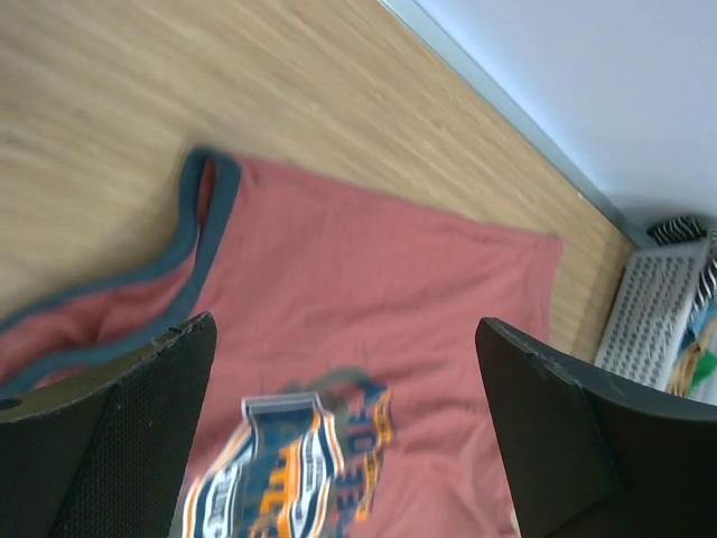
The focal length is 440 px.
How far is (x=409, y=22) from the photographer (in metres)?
0.367

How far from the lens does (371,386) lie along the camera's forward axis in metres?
0.392

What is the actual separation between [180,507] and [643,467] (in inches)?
12.16

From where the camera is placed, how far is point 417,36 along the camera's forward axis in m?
0.373

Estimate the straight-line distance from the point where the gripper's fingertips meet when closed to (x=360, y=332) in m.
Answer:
0.230

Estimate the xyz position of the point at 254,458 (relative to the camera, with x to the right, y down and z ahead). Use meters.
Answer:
(-0.079, 0.141, 0.331)

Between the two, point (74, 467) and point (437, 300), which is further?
point (437, 300)

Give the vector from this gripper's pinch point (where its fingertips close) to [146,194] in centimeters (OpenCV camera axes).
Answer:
(-12.7, -6.5, 11.7)

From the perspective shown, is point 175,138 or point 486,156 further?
point 486,156

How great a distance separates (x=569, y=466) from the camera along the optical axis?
0.089 m

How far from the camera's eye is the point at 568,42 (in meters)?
0.364

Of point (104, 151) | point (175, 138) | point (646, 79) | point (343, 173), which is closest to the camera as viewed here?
point (104, 151)

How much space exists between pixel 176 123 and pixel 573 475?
0.275 meters

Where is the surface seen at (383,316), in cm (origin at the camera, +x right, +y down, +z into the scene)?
(2.1, 4.0, 39.0)

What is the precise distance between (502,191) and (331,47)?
0.774 ft

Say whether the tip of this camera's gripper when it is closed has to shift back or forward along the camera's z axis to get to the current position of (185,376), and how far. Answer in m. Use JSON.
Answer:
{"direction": "back", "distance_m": 0.027}

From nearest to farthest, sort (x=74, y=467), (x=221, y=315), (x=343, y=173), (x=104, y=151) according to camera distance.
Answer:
(x=74, y=467), (x=104, y=151), (x=221, y=315), (x=343, y=173)

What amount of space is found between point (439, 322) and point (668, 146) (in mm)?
307

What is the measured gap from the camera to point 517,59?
40.6 cm

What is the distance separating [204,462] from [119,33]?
27.9cm

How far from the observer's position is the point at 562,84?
41.8cm

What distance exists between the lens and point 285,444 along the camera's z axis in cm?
34.5

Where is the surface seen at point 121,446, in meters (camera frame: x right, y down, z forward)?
(-0.048, 0.036, 0.089)

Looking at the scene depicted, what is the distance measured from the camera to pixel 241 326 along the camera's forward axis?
0.313 metres

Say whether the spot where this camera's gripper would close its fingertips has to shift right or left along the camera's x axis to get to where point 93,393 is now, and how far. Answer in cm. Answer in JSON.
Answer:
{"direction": "left", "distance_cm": 4.7}

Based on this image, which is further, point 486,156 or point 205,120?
point 486,156

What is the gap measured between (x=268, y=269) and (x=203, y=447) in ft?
0.437
